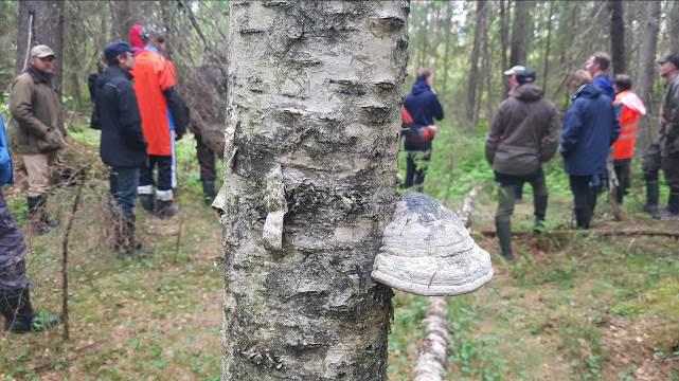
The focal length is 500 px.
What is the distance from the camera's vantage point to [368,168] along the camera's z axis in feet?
3.59

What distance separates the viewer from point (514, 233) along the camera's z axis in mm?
7055

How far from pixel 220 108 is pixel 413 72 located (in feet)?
46.2

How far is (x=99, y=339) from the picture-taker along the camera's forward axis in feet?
13.5

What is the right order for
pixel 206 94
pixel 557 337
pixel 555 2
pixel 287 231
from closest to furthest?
pixel 287 231, pixel 557 337, pixel 206 94, pixel 555 2

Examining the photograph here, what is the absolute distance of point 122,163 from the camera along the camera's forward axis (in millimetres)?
5504

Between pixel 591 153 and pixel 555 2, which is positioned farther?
pixel 555 2

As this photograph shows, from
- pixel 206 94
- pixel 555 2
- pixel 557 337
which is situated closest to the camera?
pixel 557 337

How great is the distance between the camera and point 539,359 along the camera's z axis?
161 inches

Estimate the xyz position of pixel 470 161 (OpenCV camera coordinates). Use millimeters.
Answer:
(3445, -764, 13141)

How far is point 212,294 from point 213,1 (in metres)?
4.87

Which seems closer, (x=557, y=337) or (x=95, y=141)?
(x=557, y=337)

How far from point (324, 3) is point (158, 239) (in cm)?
589

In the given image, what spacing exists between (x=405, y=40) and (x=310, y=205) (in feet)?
1.42

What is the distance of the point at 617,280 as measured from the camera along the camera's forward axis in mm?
5398

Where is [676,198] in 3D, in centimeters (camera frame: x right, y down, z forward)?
(504, 12, 749)

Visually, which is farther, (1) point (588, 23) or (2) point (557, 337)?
(1) point (588, 23)

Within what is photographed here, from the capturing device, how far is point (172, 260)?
5797 millimetres

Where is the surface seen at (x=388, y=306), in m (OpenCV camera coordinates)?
(0.12, 0.28, 1.23)

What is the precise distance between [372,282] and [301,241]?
0.19 metres

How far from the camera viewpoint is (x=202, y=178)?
26.3 feet

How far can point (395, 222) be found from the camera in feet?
3.84

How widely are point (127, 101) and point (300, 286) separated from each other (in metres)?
4.82
